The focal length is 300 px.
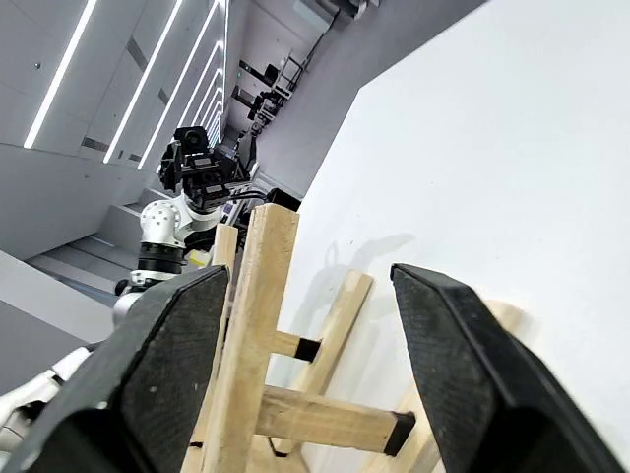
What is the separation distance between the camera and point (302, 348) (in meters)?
0.38

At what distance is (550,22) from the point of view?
30.4 cm

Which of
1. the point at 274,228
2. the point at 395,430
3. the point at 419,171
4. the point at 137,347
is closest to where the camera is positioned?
the point at 137,347

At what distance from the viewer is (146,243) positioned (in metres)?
0.46

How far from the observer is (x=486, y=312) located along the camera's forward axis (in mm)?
65

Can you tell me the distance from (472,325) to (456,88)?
454 millimetres

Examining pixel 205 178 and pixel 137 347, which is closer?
pixel 137 347

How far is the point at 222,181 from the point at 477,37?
16.05 inches

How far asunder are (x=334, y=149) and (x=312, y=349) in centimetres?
55.5

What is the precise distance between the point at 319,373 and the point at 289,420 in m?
0.18

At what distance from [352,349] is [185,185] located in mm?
320

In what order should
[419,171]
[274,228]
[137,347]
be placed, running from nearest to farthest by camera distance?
[137,347], [274,228], [419,171]

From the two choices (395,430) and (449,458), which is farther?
(395,430)

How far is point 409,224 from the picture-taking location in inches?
14.34

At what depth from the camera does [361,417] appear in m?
0.21

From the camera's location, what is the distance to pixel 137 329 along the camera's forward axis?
0.200ft

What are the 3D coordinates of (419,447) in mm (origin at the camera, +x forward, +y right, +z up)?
(210, 75, -135)

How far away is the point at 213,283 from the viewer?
8.8cm

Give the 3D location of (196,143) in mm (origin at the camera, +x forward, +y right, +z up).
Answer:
(421, -164, 156)

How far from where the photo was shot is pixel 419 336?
8.1cm

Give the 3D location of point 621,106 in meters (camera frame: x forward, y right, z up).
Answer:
(0.204, 0.216, 0.104)

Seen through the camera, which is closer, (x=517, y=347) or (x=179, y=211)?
(x=517, y=347)

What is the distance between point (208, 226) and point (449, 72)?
0.44m
